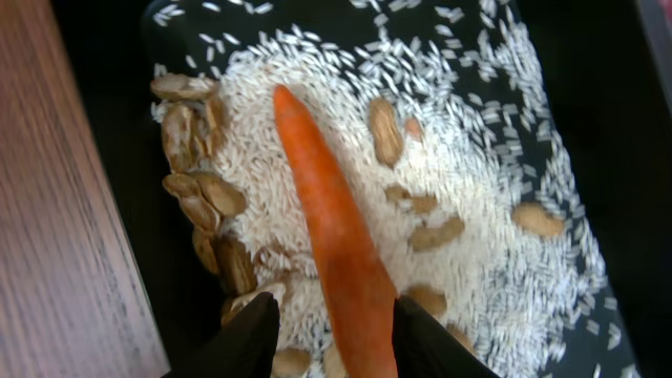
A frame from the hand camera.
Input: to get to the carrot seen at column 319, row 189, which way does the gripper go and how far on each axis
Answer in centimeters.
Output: 0.6 centimeters left; 1.4 centimeters up; 4.8 centimeters forward
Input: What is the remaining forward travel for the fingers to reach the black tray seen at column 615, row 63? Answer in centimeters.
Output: About 6.3 centimeters
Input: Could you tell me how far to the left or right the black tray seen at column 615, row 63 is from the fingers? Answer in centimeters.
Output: 10.5 centimeters right
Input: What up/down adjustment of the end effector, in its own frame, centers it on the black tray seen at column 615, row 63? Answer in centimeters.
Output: 5.9 centimeters up
